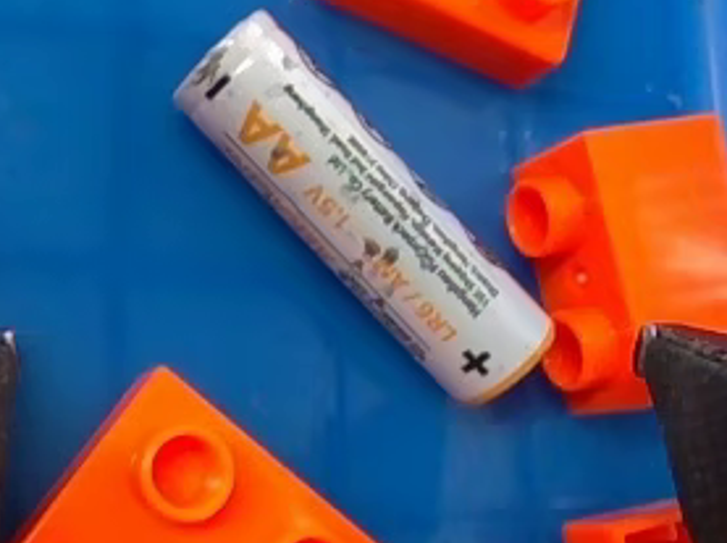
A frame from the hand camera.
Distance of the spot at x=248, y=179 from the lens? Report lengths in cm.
11.4 centimetres
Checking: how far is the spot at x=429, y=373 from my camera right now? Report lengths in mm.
125 millimetres
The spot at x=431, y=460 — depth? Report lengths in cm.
12.3 centimetres
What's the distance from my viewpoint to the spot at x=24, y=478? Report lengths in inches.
4.0 inches
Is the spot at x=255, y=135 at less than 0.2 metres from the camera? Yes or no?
Yes
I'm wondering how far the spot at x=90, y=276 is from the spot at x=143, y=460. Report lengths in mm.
25 millimetres
